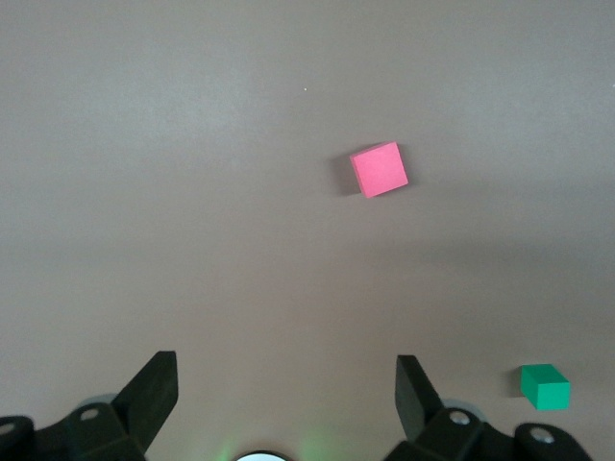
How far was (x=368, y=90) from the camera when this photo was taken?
20.91 inches

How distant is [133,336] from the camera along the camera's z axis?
2.088ft

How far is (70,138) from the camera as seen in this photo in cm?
56.0

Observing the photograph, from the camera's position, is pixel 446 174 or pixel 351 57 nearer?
pixel 351 57

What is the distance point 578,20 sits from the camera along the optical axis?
1.648 feet

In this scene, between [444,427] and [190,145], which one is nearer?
[444,427]

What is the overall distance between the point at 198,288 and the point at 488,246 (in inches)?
18.50

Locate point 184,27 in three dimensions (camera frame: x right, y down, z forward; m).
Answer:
(-0.177, -0.291, 0.518)

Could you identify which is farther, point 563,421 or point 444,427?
point 563,421

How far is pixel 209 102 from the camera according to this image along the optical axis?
541 millimetres

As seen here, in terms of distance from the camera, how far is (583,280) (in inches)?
23.25

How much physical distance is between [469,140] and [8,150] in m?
0.697

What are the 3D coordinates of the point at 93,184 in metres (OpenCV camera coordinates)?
(-0.338, -0.077, 0.576)

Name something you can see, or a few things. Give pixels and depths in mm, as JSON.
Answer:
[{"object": "green cube", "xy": [545, 385], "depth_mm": 583}, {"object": "pink cube", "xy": [379, 169], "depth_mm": 499}]

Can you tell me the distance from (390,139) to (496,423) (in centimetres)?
53.3

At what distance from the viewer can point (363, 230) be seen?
1.904 ft

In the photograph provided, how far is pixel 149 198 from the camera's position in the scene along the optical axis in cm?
57.8

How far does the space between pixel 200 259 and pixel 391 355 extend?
357 millimetres
